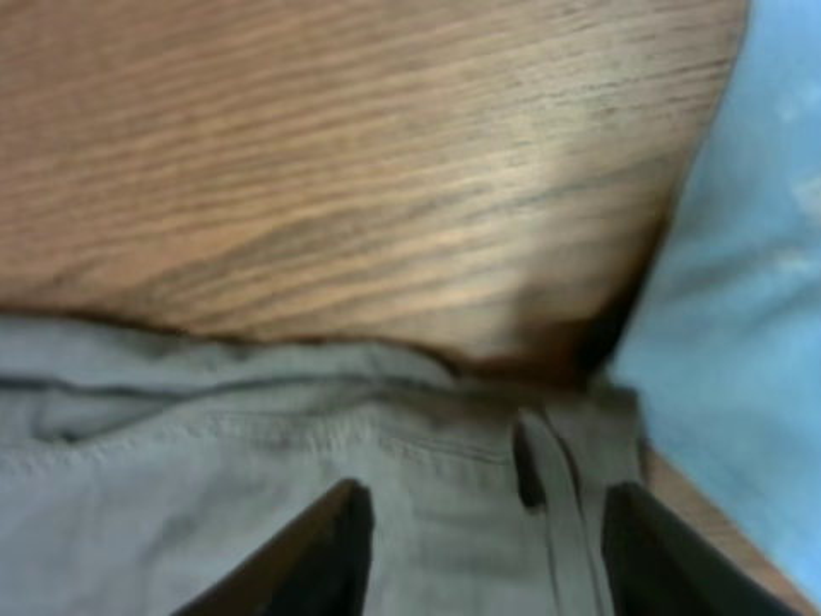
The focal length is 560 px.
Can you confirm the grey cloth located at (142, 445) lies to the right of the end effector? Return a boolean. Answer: false
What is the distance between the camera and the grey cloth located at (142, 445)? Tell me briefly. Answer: Depth: 193 millimeters.
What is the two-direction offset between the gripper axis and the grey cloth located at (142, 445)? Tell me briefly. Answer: Shift 121 millimeters to the left and 54 millimeters down.
